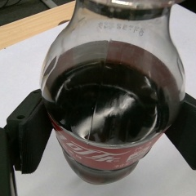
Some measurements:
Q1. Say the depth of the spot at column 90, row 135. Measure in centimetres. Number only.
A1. 7.3

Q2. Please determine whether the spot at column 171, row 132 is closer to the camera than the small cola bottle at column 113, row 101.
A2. No.

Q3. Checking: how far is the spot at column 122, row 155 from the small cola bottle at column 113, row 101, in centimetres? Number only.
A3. 2.5

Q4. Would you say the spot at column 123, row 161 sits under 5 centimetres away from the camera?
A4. No.

